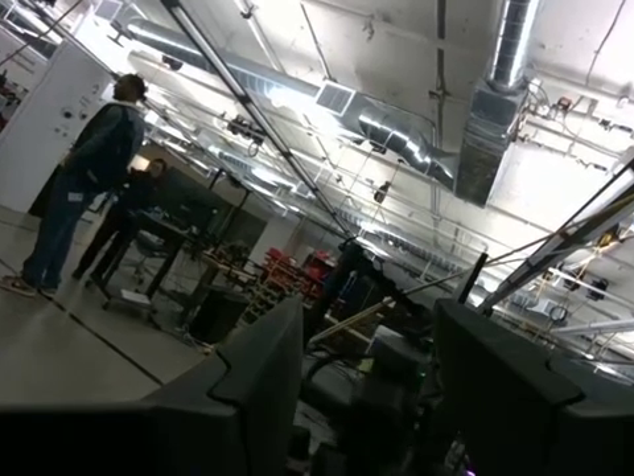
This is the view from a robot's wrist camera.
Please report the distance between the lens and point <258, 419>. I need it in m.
Roughly 0.063 m from the viewpoint.
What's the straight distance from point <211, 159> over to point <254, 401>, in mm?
My estimate is 5057 mm.
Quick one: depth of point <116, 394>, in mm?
1948 mm, roughly.
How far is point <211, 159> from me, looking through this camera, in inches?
Its depth is about 192.6 in.
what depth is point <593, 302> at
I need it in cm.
Somewhere near 424.2 cm.
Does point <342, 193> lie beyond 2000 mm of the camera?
yes
